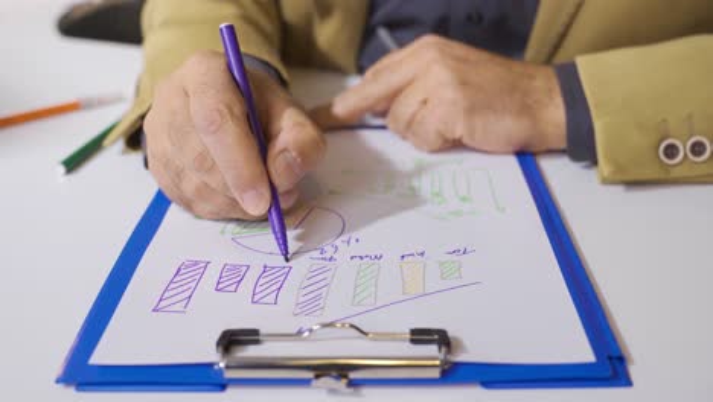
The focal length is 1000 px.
Measured from the camera, is the dark shirt cuff seen at (576, 114) farther than the blue clipboard seen at (454, 373)?
Yes
depth from camera for the metal clip on clipboard seen at (332, 363)
[mm] Roughly is fine.
It's roughly 439 millimetres from the lens.
Distance of the purple pen seen at (255, 125) relative to the white paper sheet seen at (361, 264), in mm? Roughly is fine.
Roughly 93 millimetres in a straight line.
Say whether the purple pen seen at (255, 125) is located less than 300 millimetres from the camera that shot this.
No
Is the distance from the camera to the surface at (616, 156) smaller than the distance from the camera to the surface at (250, 311)?
No
Distance between the metal clip on clipboard seen at (332, 363) and the dark shirt cuff seen at (576, 114) please
[mm] Roughly is fine.
Roughly 237 millimetres in a straight line.
